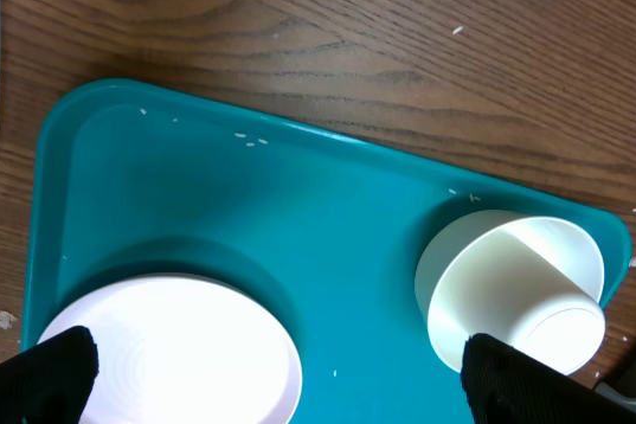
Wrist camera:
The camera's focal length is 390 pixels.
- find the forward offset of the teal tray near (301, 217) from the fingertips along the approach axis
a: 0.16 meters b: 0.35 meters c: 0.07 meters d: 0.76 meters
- a: 0.16 meters
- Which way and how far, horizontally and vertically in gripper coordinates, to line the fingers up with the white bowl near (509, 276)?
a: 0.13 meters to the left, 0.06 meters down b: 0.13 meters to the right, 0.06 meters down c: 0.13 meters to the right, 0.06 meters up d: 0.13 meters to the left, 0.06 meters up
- b: 0.13 meters to the right, 0.06 meters down
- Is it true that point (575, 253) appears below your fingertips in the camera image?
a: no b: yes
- a: no
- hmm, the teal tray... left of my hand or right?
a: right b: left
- a: right
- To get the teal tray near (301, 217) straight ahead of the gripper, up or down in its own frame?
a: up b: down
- b: down
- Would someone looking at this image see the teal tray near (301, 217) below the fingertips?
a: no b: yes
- a: no
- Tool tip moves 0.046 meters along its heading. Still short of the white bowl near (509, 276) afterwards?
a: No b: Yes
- b: Yes
